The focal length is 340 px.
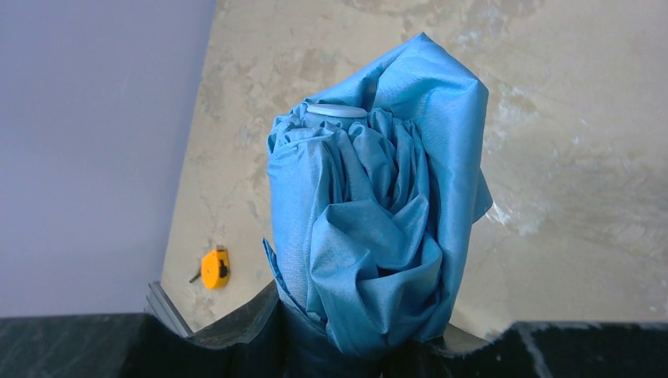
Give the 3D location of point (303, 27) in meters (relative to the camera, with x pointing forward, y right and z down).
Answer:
(0.452, -0.048, -0.221)

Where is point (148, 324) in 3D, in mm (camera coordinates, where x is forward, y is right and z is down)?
(36, -20, 14)

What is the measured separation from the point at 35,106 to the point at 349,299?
0.686 meters

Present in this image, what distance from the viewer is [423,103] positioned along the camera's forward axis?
0.097 metres

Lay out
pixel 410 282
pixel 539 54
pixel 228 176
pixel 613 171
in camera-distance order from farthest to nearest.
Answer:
pixel 228 176, pixel 539 54, pixel 613 171, pixel 410 282

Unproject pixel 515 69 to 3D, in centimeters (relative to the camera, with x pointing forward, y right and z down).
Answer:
(26.0, 13.5, -9.5)

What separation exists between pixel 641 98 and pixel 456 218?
206 millimetres

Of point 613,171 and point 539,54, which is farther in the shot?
point 539,54

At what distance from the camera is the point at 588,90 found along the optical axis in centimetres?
22.7

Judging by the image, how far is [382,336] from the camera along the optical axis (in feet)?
0.263

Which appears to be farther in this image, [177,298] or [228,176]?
[177,298]

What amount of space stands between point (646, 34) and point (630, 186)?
94 mm

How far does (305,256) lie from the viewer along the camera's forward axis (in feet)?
0.294

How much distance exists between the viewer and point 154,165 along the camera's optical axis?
677 mm

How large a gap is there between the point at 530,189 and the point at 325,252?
0.710 feet

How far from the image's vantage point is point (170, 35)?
0.635 m

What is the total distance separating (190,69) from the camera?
674 mm

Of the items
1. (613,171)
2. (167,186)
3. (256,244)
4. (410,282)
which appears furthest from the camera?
(167,186)

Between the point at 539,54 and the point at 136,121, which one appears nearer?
the point at 539,54

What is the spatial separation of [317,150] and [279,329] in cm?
5.1

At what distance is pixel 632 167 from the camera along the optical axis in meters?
0.207

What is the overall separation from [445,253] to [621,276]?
191 millimetres

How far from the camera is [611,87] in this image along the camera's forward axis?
0.714ft
